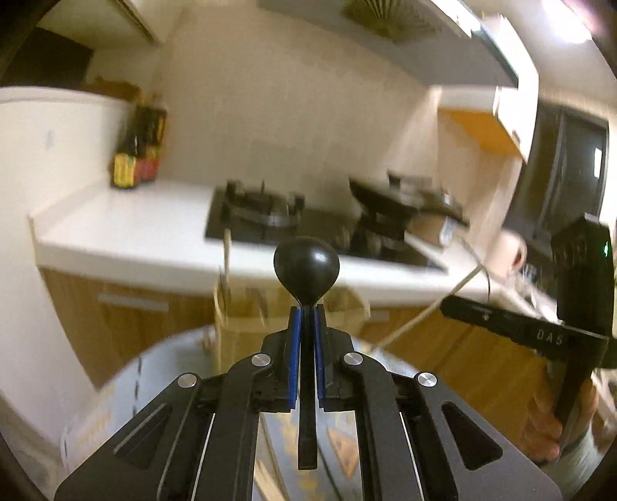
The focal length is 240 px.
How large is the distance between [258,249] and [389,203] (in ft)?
1.456

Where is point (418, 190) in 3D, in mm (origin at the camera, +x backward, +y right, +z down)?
(-991, 509, -302)

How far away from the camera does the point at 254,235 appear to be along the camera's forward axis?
1.595 ft

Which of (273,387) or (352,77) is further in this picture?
(352,77)

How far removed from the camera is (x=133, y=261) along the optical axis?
28.4 cm

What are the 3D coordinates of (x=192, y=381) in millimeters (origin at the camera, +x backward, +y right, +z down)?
(-66, -40, 43)

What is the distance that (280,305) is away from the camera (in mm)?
315

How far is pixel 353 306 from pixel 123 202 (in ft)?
1.825

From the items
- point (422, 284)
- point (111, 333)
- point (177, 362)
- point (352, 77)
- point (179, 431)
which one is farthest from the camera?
point (352, 77)

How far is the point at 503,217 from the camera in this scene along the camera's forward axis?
1.210 meters

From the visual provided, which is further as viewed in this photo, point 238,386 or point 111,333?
point 111,333

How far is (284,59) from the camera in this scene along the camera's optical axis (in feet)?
2.158

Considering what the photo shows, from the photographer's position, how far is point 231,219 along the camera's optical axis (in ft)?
1.729

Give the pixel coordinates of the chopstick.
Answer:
[410,321]

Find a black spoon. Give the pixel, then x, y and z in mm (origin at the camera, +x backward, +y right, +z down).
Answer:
(307,266), at (-130, -1, 6)

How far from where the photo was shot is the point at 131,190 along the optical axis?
51.2 cm

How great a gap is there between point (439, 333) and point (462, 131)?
1.134 metres

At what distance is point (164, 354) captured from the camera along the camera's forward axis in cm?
28.5

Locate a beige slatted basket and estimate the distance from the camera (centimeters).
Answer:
(247,328), 22.0 centimeters

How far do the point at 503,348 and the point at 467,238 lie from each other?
30.87 inches
